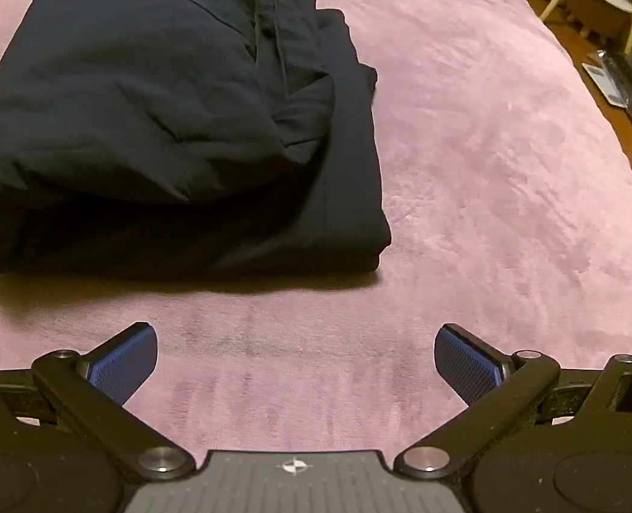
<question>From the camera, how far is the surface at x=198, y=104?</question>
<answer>22.5 centimetres</answer>
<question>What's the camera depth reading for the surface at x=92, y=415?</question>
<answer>6.5 centimetres</answer>
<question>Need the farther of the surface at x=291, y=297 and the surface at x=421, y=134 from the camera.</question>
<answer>the surface at x=421, y=134</answer>
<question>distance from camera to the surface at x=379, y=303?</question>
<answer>27.9 centimetres</answer>
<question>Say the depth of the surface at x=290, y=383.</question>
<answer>24.6 centimetres</answer>
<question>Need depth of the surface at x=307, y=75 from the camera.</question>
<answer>25.8 centimetres</answer>
